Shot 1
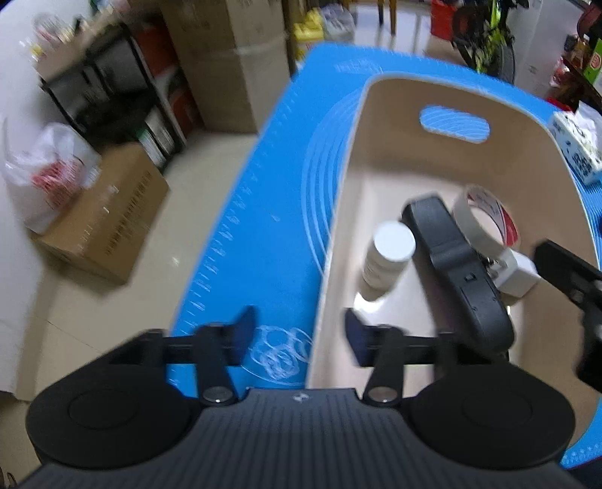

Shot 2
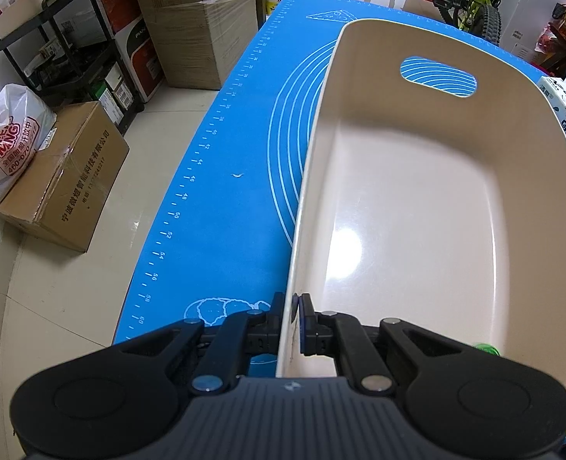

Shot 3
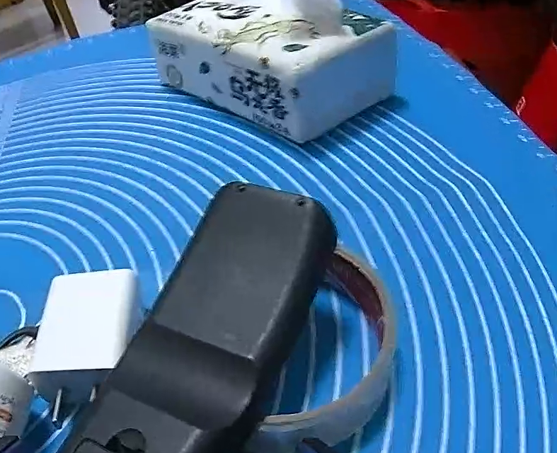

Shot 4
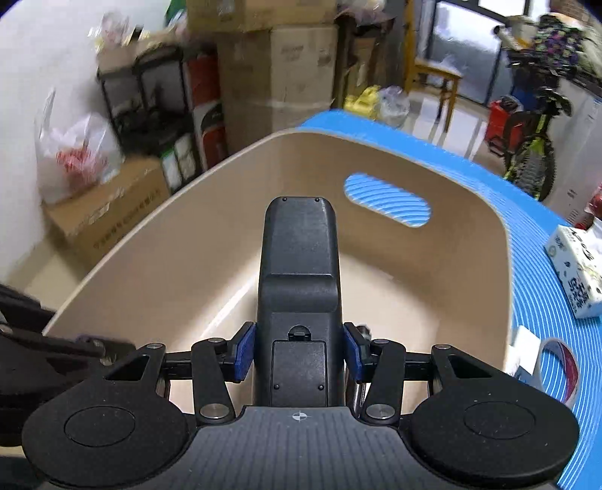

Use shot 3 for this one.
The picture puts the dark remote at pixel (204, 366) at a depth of 6 in.
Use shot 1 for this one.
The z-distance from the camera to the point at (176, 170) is 39 in.
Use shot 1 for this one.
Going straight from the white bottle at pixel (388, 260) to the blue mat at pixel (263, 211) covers 6 in.
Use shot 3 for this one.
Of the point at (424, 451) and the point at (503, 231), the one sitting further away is the point at (503, 231).
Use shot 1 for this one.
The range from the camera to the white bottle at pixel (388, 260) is 8 in.
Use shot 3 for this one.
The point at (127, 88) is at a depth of 14 in.
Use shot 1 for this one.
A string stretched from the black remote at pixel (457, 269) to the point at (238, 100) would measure 37 in.
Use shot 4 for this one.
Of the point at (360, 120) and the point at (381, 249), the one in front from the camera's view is the point at (381, 249).
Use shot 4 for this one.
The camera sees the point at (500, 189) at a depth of 16 in.
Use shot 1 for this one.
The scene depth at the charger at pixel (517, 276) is 8 in.
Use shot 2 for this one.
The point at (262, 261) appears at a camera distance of 9 in.
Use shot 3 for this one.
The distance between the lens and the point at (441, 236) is 9 in.
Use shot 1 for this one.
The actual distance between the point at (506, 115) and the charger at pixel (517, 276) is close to 7 in.
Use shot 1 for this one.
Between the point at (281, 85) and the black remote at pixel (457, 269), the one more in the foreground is the black remote at pixel (457, 269).
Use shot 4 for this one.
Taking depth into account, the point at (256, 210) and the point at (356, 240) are 4 in apart.
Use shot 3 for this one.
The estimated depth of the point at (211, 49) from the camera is 12 in.
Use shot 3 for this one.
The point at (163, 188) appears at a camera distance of 11 in.
